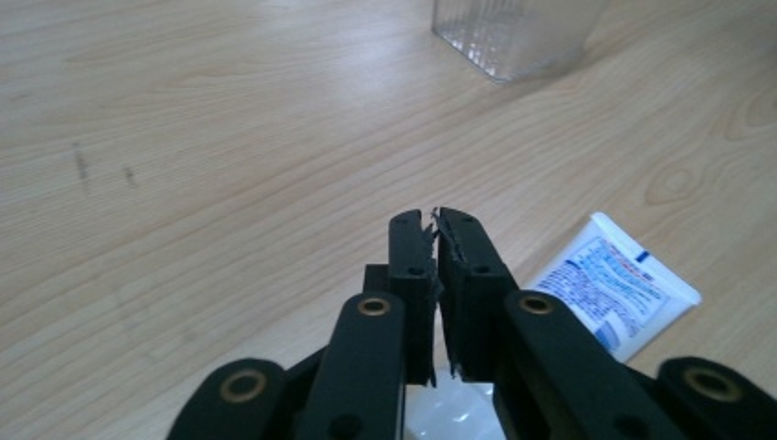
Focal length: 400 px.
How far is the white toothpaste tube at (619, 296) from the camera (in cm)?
18.4
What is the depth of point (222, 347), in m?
0.167
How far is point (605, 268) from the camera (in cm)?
18.7
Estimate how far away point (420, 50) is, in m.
0.296
